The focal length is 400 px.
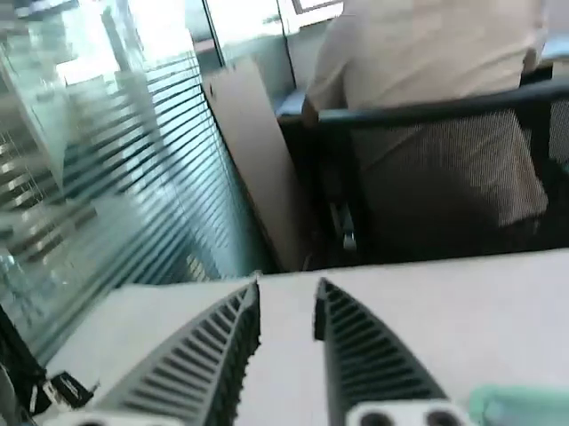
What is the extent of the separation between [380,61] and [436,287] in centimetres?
44.4

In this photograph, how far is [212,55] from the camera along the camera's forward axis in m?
1.14

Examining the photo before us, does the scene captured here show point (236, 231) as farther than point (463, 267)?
Yes

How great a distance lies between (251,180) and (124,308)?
24.46 inches

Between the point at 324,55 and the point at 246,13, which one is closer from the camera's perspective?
the point at 324,55

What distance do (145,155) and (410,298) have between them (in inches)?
24.22

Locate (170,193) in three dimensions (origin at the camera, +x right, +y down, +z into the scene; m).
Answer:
(-0.260, -0.049, 0.911)

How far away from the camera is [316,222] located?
1.62 metres

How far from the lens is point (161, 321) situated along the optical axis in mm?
570

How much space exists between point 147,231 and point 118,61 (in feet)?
1.11

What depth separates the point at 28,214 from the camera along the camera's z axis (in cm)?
60.0

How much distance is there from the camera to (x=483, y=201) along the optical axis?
2.192 feet

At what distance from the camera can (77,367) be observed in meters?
0.53

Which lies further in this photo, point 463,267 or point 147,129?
point 147,129

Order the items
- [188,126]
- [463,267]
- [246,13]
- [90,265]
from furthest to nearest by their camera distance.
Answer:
[246,13] > [188,126] > [90,265] > [463,267]

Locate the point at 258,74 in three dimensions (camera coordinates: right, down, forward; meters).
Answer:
(-0.086, -0.455, 1.298)

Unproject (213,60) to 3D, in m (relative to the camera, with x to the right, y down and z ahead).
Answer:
(-0.202, -0.437, 1.141)

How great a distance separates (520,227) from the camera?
69.1 centimetres

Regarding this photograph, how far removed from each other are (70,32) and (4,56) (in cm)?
14.4

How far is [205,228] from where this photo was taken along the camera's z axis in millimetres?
1035

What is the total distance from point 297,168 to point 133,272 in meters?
0.83

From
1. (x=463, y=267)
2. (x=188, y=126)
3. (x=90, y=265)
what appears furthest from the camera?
(x=188, y=126)

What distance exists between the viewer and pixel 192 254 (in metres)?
0.97
